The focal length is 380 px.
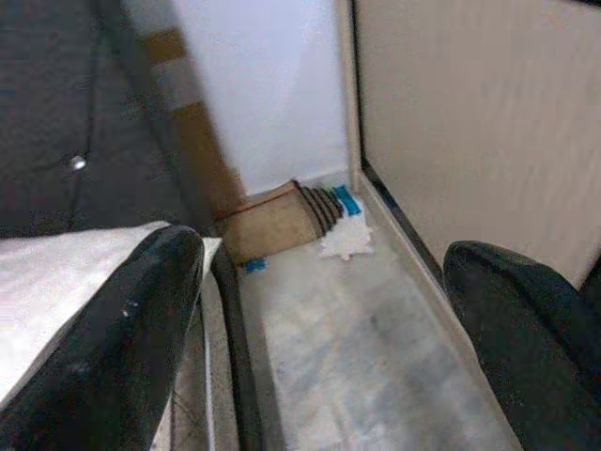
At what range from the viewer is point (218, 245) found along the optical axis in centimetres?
56.2

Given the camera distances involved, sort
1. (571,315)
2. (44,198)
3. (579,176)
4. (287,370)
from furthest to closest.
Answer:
(287,370), (44,198), (579,176), (571,315)

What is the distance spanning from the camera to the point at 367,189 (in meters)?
1.17

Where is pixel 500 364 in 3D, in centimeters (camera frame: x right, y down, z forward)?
(4.2, 2.9, 8.0)

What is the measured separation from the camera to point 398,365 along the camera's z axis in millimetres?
859

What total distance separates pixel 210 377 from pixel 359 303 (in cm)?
50.6

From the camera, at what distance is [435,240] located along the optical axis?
862mm

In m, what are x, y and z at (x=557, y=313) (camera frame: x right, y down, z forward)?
(0.043, 0.015, 0.064)

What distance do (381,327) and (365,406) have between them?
189mm

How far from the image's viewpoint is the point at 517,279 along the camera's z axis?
73 mm

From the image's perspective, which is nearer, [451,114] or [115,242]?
[115,242]

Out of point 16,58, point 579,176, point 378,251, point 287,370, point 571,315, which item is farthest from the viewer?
point 378,251

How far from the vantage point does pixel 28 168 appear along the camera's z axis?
599mm

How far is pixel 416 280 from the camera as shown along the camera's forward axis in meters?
0.98

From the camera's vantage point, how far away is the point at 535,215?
51.7 centimetres

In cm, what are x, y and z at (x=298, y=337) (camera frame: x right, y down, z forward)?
(-1.2, 27.7, 94.1)

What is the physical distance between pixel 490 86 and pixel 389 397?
0.63 meters

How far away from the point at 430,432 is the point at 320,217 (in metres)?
0.61

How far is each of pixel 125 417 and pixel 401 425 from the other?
837 mm

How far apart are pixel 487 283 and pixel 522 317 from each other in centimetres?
1.3

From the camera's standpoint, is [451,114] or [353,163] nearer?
[451,114]

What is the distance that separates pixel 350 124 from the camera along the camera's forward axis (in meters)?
1.13

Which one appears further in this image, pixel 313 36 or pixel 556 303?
pixel 313 36
